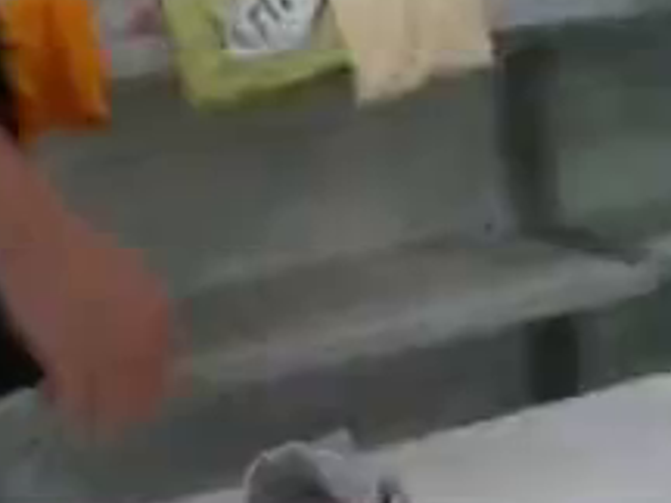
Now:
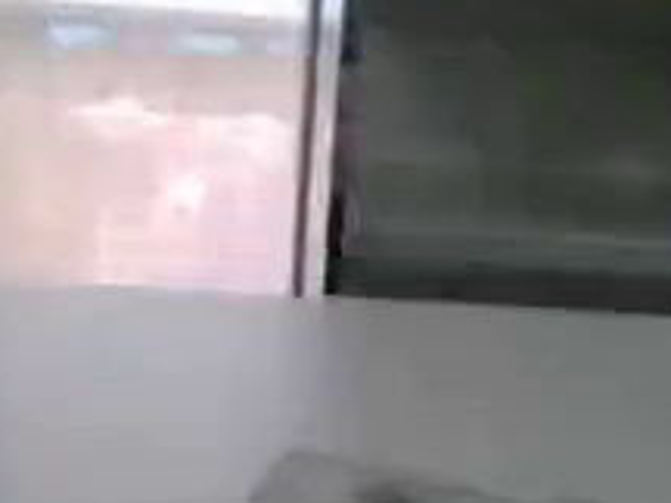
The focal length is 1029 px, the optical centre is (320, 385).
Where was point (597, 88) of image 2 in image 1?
[207, 195]
